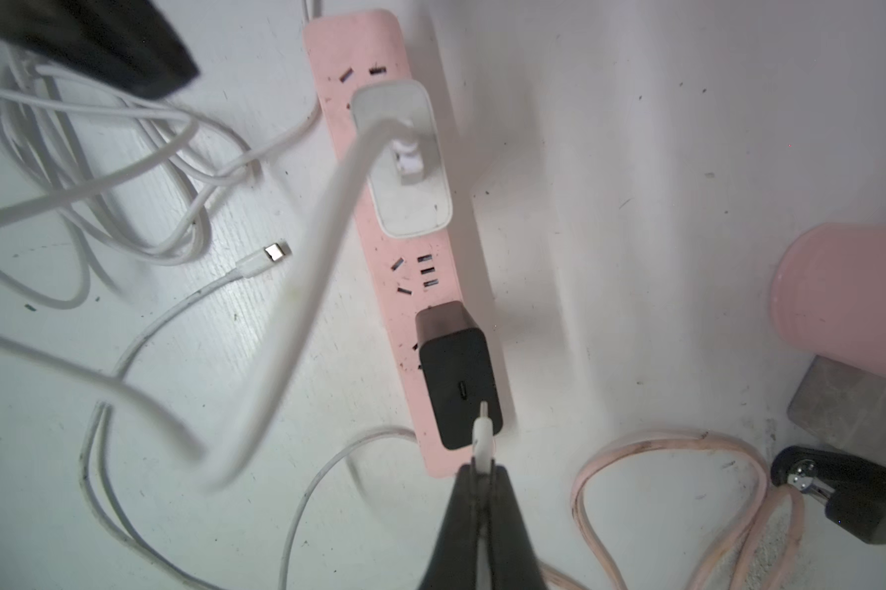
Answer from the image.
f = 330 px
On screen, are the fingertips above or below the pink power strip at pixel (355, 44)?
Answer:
below
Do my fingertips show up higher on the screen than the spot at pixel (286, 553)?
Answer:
yes
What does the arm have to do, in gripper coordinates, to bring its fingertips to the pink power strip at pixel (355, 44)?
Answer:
left 59 mm, up 116 mm and forward 121 mm
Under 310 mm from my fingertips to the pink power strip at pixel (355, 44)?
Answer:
yes
